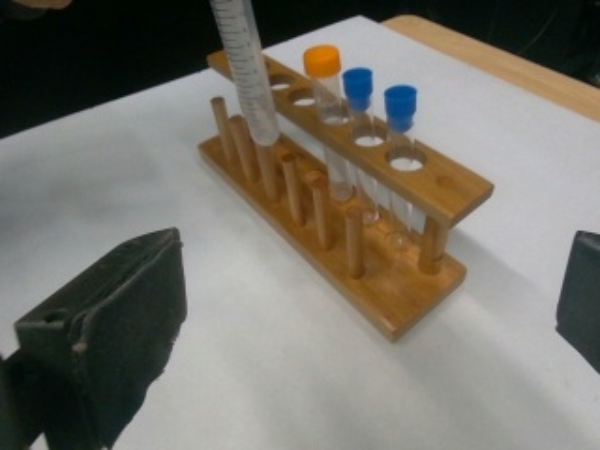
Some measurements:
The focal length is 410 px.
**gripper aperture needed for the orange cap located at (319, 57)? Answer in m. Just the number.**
0.020

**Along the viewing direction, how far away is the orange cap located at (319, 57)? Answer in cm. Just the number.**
22.4

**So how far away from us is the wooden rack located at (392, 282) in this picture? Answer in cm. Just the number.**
25.3

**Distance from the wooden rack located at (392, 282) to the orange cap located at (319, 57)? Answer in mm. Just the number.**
139

